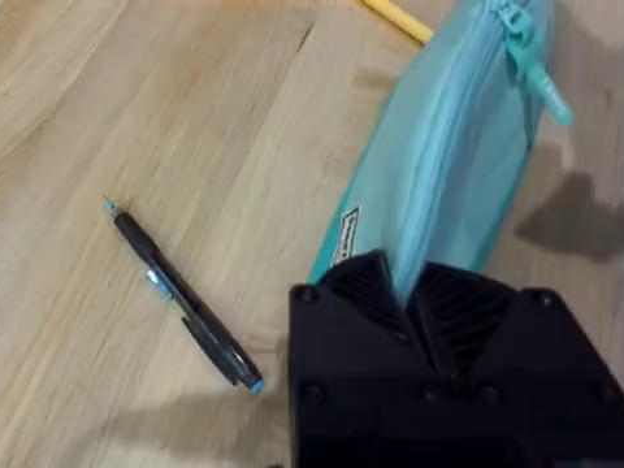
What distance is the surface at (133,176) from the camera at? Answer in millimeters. 297 mm.
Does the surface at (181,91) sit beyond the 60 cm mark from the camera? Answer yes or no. No.
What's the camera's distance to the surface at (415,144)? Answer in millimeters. 199 mm.
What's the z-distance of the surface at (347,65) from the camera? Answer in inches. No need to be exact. 13 in.
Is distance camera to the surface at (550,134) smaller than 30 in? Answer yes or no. Yes.
